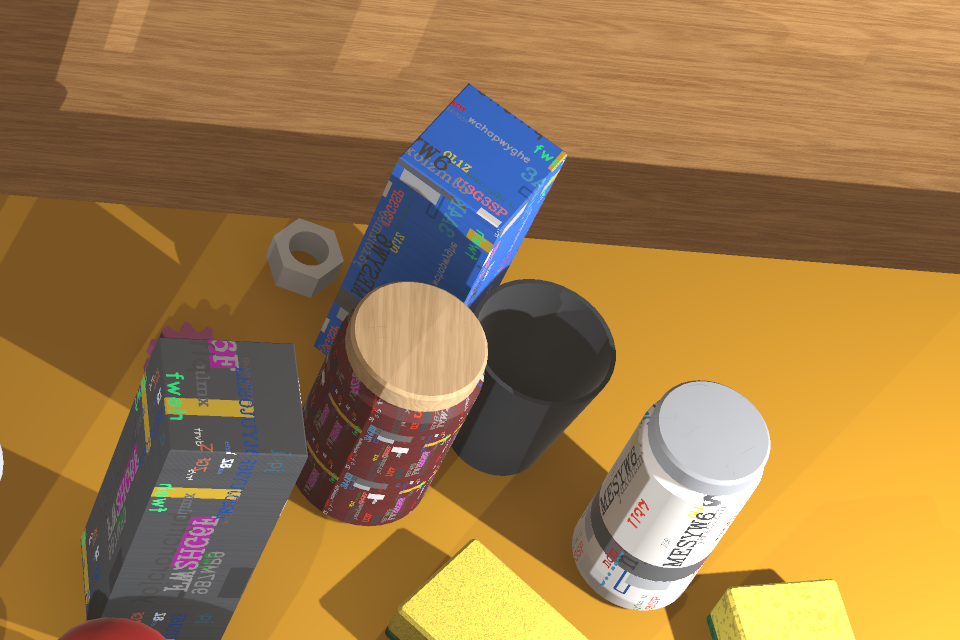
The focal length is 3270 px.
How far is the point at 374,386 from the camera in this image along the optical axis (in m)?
1.77

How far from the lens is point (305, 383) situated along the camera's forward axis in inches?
75.65

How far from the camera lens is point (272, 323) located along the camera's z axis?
6.360ft

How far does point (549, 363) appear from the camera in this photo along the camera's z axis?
1.93 m

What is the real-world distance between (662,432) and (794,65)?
47.2 centimetres

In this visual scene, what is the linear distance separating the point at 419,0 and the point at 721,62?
221 millimetres

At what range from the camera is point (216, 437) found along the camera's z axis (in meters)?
1.63

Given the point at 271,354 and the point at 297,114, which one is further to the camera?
the point at 297,114

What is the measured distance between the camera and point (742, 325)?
2.04 meters

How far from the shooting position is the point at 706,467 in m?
1.79

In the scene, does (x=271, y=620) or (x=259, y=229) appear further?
(x=259, y=229)

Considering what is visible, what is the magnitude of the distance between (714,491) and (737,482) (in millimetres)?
14

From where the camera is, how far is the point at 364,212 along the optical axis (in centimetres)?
227.9

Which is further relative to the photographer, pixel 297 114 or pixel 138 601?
pixel 297 114

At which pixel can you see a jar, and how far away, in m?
[390, 402], 1.775 m

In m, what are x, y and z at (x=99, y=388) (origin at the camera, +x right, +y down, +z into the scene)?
(-0.219, 0.039, 1.878)

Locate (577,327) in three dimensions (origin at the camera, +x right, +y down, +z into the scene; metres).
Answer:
(0.057, 0.004, 1.900)
